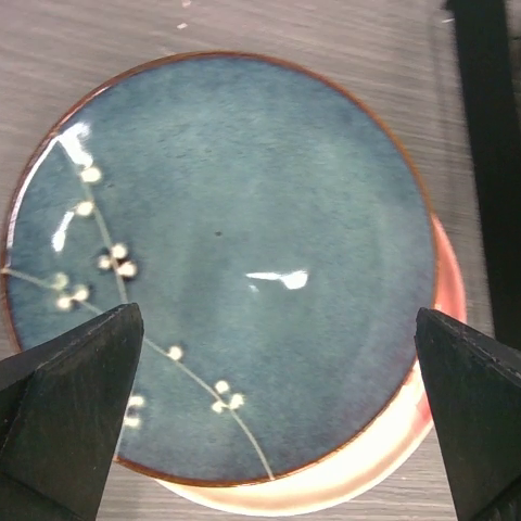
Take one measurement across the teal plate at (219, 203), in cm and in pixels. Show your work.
Real size ≈ 21.0 cm
Edge pixels: (83, 99), (365, 426)
Size in pixels = √((365 - 83)² + (426 - 99)²) = 432 px
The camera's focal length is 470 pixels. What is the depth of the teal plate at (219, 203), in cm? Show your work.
Distance from the camera = focal length · real size / size in pixels = 470 · 21.0 / 432 = 22.8 cm
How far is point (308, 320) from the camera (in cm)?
24.9
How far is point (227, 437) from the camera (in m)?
0.234
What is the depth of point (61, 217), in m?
0.224
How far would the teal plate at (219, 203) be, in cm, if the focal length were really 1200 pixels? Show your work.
Distance from the camera = focal length · real size / size in pixels = 1200 · 21.0 / 432 = 58.3 cm
